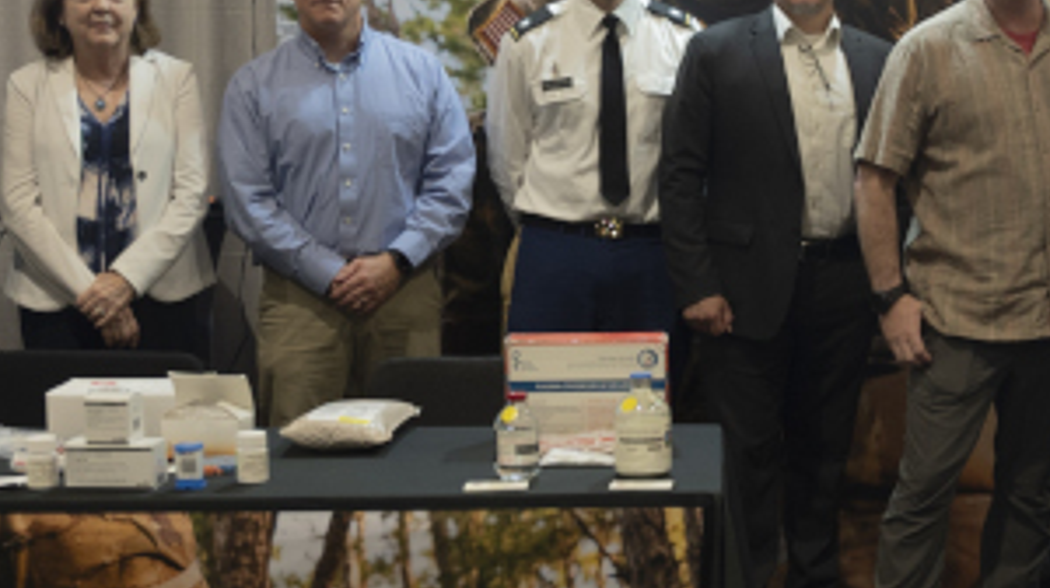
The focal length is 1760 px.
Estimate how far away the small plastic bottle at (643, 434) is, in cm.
252.3
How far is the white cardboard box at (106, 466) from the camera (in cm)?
248.8
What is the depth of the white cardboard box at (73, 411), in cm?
252.1
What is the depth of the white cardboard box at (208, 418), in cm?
261.5
